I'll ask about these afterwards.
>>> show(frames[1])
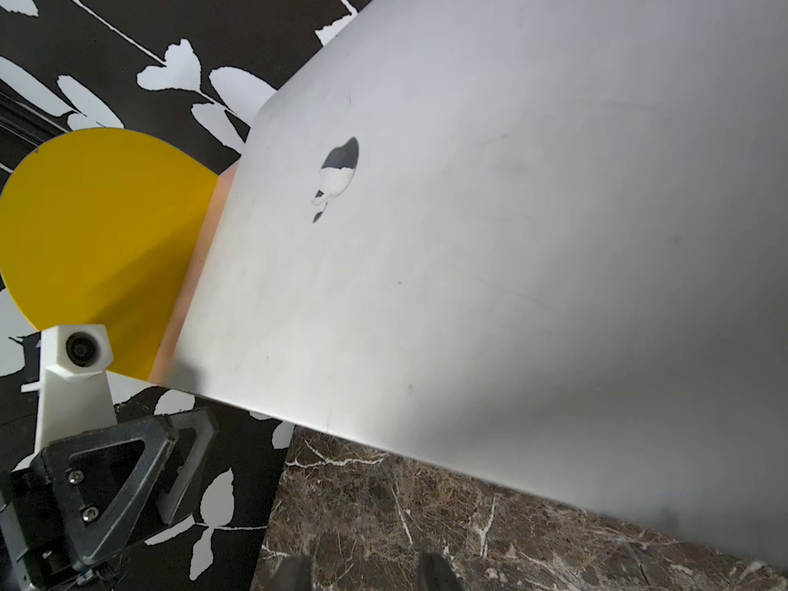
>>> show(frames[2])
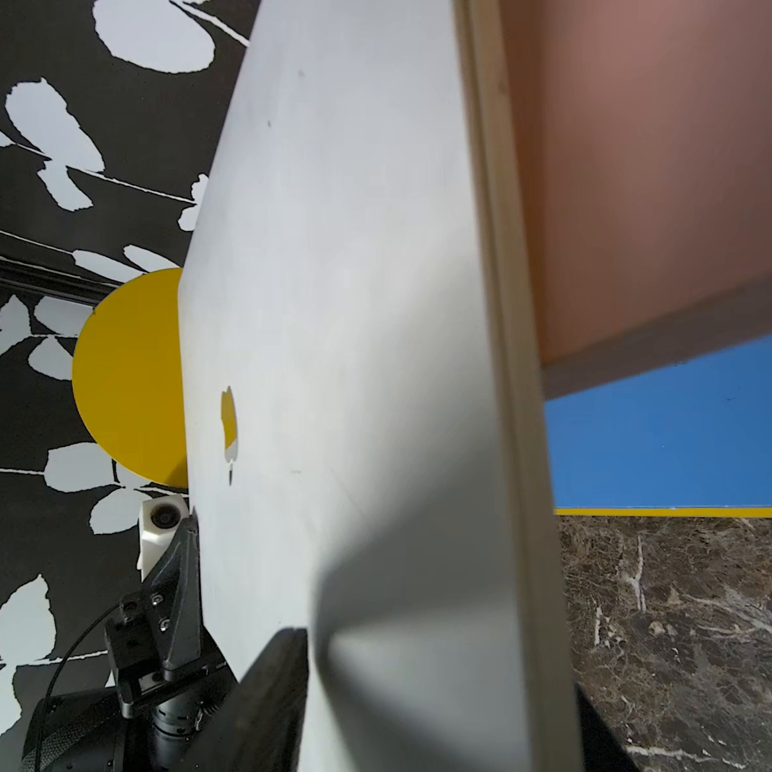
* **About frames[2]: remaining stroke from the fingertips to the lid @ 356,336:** 13 mm.
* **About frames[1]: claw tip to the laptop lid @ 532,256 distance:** 85 mm.
